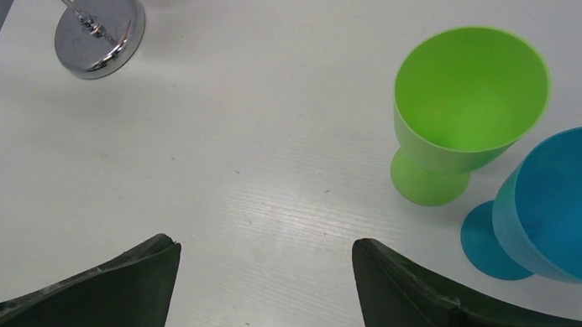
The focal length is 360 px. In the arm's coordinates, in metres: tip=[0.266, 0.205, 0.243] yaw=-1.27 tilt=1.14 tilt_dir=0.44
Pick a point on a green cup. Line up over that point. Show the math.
Green cup: at (472, 84)
Where the gripper would land: (335, 273)
Gap right in the image ≈ 0.115 m
Gap up in the image ≈ 0.120 m
Image right, in the arm's axes = (cos(yaw), sin(yaw)) = (cos(-1.27), sin(-1.27)) = (0.296, -0.955)
Image up, in the arm's axes = (-sin(yaw), cos(yaw)) = (0.955, 0.296)
Move = gap right × image right + gap up × image up = 0.115 × (0.296, -0.955) + 0.120 × (0.955, 0.296) = (0.149, -0.074) m
Target = tip + move = (0.266, 0.205) + (0.149, -0.074) = (0.415, 0.131) m
Length of the move = √(0.149² + (-0.074)²) = 0.166 m
Lined up already (within 0.02 m)? 0.166 ≥ 0.02, so no
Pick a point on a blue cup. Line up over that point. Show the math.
Blue cup: at (548, 232)
Where the gripper would land: (335, 273)
Gap right in the image ≈ 0.170 m
Gap up in the image ≈ 0.026 m
Image right, in the arm's axes = (cos(yaw), sin(yaw)) = (cos(-1.27), sin(-1.27)) = (0.296, -0.955)
Image up, in the arm's axes = (-sin(yaw), cos(yaw)) = (0.955, 0.296)
Move = gap right × image right + gap up × image up = 0.170 × (0.296, -0.955) + 0.026 × (0.955, 0.296) = (0.075, -0.155) m
Target = tip + move = (0.266, 0.205) + (0.075, -0.155) = (0.341, 0.050) m
Length of the move = √(0.075² + (-0.155)²) = 0.172 m
Lined up already (within 0.02 m)? 0.172 ≥ 0.02, so no
